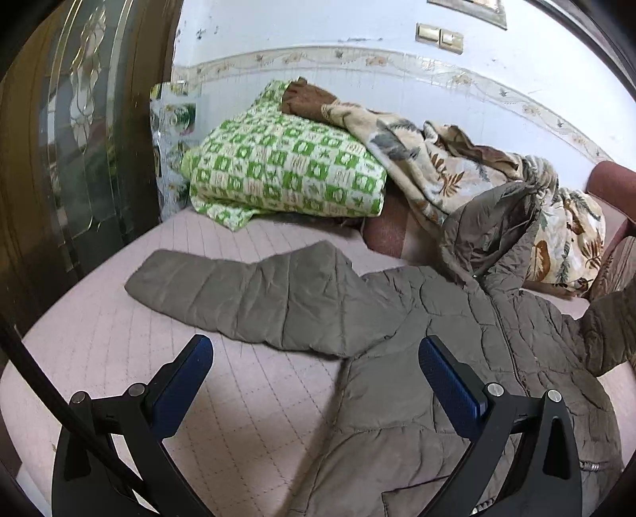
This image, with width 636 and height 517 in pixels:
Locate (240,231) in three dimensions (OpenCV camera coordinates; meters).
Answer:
(-0.175, -0.077, 0.536)

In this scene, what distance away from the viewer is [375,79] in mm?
621

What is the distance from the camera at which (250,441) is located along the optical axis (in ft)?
0.597

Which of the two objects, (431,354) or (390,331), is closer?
(431,354)

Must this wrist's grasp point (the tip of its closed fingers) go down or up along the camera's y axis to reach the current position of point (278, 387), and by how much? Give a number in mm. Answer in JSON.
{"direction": "down", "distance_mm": 99}

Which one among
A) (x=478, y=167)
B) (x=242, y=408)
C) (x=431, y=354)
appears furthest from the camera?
(x=478, y=167)

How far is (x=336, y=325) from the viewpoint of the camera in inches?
10.73

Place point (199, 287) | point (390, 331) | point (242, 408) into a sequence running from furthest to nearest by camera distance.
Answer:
point (199, 287) > point (390, 331) > point (242, 408)

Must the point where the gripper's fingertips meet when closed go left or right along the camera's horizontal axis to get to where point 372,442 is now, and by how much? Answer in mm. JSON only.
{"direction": "right", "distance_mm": 49}

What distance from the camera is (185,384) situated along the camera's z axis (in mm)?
77

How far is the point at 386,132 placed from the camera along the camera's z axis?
462 mm

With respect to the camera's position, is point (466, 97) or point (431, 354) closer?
point (431, 354)

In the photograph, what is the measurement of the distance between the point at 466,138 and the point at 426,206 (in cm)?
31.0

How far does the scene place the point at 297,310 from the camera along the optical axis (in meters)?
0.298

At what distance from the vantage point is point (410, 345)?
27.5 centimetres

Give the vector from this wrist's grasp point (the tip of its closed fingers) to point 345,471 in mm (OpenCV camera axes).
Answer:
(23, 131, 14)

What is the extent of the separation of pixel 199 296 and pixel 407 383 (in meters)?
0.296

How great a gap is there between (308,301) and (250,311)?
0.079m

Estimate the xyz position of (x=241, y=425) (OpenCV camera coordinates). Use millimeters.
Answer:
(-75, 158, 195)

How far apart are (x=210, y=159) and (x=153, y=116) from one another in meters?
0.413

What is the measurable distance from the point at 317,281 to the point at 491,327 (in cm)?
29.7

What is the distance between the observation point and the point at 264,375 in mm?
253

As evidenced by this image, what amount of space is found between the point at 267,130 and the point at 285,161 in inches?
4.71

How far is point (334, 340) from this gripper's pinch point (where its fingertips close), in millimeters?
141

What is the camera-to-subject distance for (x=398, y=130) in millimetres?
559

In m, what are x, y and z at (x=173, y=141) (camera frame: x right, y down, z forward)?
(-0.505, -0.436, 0.675)

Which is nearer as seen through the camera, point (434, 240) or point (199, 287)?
point (199, 287)
